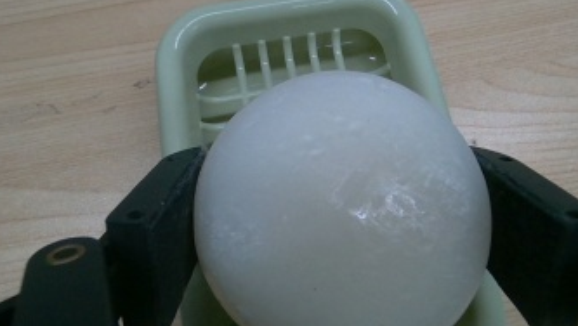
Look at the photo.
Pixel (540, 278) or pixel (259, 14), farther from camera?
pixel (259, 14)
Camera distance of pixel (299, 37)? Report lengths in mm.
128 mm
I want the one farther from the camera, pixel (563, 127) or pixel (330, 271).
pixel (563, 127)
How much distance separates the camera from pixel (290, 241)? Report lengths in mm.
72 mm
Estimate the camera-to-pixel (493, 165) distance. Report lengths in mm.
85 mm
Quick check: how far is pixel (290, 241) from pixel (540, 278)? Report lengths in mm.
48 mm
